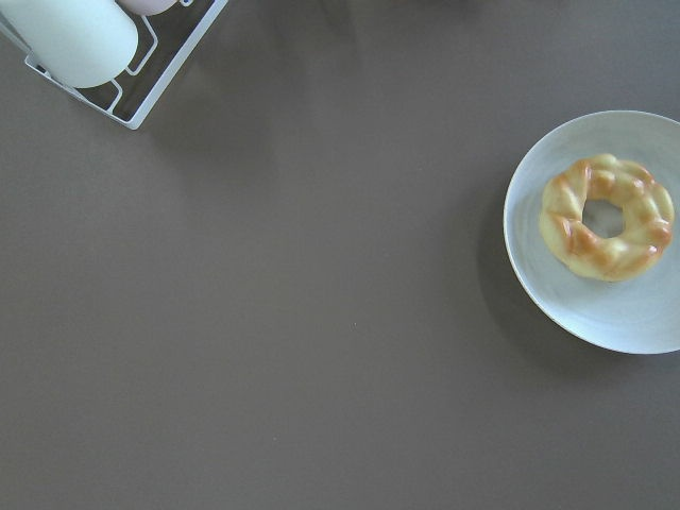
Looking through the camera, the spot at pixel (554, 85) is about 45 cm away.
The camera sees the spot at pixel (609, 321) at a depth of 39 cm.
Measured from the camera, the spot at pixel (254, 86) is 46 cm away.
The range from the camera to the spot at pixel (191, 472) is 40 cm.
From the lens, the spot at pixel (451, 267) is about 42 cm away.
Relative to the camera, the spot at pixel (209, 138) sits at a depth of 46 cm.
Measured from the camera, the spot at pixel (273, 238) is 43 cm away.
